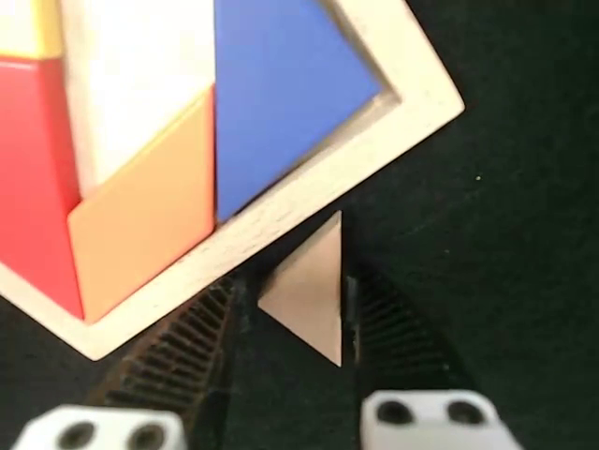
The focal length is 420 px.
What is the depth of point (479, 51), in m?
0.094
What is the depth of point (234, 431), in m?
0.151
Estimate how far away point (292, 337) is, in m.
0.132
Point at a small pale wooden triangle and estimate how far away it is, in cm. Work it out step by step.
Location: (300, 297)
Opposite edges: (265, 288), (340, 288)
Size in the image = 340 − 265 = 75 px
True size ≈ 2.0 cm
Distance from the camera = focal length × true size ÷ size in the image = 420 × 2.0 ÷ 75 = 11.2 cm
